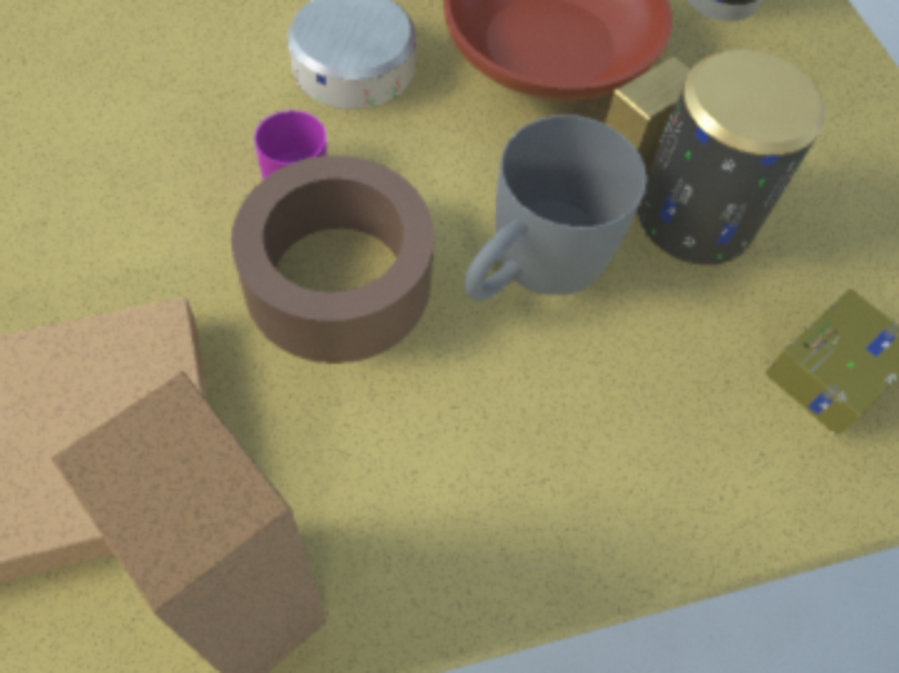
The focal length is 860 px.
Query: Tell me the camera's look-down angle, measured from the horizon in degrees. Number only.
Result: 61
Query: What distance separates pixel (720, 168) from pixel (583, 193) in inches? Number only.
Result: 3.8
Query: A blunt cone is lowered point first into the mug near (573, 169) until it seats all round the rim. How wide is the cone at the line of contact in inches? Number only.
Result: 3.0
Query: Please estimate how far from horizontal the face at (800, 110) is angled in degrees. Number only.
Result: 0
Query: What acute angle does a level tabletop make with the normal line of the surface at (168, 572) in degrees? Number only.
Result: 90
